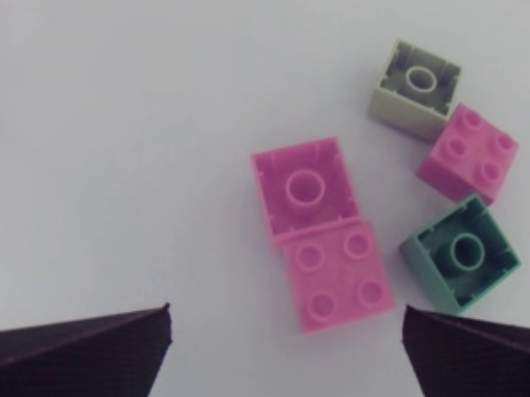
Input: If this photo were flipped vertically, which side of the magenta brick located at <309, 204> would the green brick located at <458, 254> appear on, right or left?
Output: right
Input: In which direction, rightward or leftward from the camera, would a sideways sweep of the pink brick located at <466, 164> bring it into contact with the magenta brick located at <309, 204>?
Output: leftward
